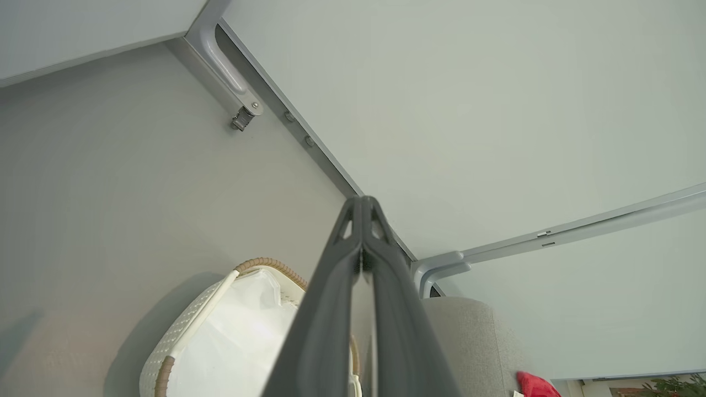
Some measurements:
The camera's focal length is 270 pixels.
> Looking at this photo, what's the depth of the surface at x=520, y=313? [centimeters] Roughly is fine.
101 cm
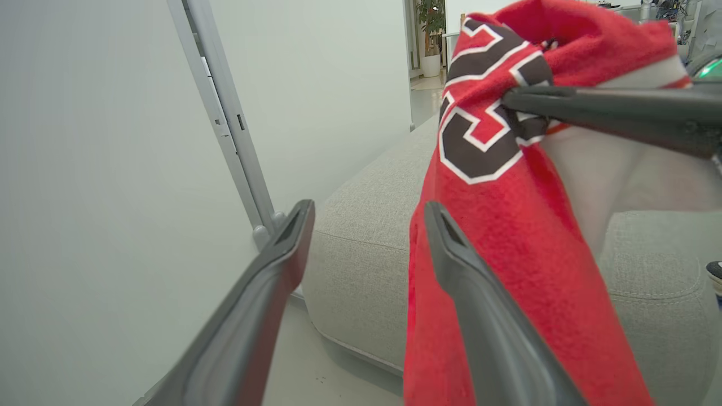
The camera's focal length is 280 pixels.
> Looking at this photo, what's the depth of the surface at x=381, y=193? [centimeters] Roughly is fine.
47 cm
